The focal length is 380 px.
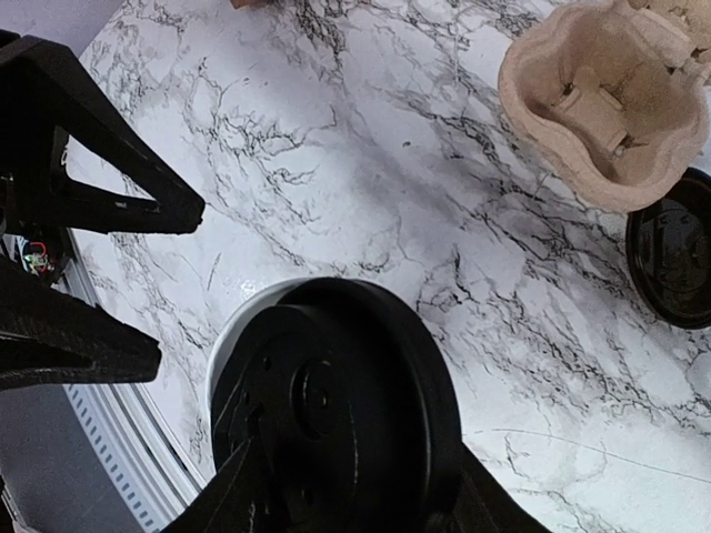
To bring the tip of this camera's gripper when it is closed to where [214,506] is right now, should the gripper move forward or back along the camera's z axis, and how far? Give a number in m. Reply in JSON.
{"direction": "back", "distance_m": 0.032}

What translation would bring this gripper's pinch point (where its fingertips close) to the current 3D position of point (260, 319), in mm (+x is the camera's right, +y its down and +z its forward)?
(-25, -36, 11)

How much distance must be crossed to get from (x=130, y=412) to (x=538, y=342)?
1.072ft

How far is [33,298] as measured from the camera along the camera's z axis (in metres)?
0.057

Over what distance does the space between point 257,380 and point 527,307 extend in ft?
0.520

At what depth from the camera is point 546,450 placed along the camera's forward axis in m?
0.185

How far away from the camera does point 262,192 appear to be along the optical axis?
0.848 ft

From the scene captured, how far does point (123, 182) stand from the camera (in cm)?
31.2

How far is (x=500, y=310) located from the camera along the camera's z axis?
20.3 cm

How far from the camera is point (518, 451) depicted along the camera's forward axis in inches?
7.48

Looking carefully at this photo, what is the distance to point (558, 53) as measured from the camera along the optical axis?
0.156 metres

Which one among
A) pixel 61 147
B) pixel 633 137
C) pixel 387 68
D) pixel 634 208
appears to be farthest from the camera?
pixel 387 68

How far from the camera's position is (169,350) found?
27.3cm

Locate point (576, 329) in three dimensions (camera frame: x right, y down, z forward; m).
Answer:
(0.129, 0.037, 0.187)

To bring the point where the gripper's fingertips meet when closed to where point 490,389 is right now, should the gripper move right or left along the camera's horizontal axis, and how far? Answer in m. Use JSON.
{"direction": "right", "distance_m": 0.081}

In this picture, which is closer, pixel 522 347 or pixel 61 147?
pixel 61 147

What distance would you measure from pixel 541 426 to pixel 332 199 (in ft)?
0.619

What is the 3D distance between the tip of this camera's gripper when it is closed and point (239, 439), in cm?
3.4

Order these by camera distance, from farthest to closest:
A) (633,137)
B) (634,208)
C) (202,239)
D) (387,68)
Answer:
(202,239), (387,68), (633,137), (634,208)

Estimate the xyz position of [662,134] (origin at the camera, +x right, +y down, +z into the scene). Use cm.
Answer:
(15.9, -6.5, 13.9)

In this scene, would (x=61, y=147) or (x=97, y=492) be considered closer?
(x=61, y=147)

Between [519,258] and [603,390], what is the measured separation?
9.4cm

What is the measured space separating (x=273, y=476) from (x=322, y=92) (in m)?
0.240

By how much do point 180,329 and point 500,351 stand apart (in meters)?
0.225

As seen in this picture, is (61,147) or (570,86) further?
(570,86)

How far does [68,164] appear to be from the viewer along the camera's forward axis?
0.356 meters

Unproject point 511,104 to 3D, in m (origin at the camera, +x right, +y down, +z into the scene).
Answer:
(0.077, -0.074, 0.158)
